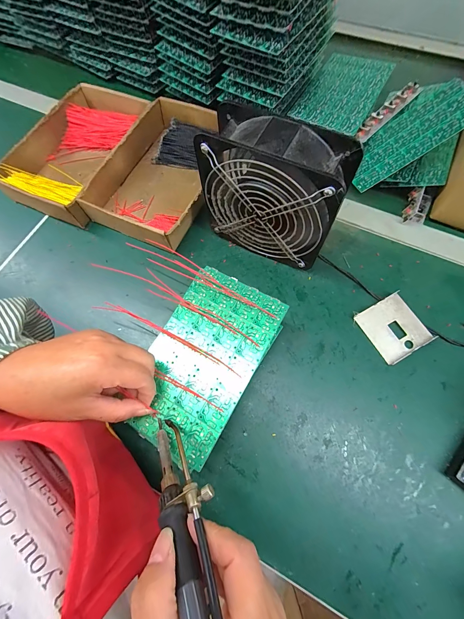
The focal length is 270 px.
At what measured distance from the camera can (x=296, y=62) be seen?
381 millimetres

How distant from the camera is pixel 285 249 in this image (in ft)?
1.087

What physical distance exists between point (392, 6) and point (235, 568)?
114.4 centimetres

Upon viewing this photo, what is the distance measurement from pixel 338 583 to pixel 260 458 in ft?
0.401

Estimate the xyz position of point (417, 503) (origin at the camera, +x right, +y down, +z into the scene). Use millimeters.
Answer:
(184, 193, 266)

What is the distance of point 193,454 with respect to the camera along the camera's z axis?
238 millimetres

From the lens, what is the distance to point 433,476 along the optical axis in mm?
274

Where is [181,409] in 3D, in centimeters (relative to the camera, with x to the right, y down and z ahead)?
(-4.7, 9.5, 25.4)

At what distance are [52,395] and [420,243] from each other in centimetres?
45.1

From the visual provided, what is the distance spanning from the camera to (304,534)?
264 mm

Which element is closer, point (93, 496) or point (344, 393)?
point (93, 496)

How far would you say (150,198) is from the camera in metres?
0.413

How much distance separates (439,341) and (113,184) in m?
0.494

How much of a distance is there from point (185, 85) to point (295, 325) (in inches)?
17.66

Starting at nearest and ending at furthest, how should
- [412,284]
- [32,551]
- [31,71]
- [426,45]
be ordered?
[32,551], [412,284], [426,45], [31,71]

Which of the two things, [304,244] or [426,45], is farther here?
[426,45]

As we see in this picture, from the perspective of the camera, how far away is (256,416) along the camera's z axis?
0.981 ft

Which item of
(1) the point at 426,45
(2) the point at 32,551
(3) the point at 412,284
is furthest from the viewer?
(1) the point at 426,45

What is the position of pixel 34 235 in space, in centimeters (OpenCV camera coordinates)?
(-29.4, -11.0, 39.9)

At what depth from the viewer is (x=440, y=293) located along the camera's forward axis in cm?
34.1

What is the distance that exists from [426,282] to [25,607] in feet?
1.526

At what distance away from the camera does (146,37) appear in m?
0.456

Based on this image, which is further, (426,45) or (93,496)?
(426,45)
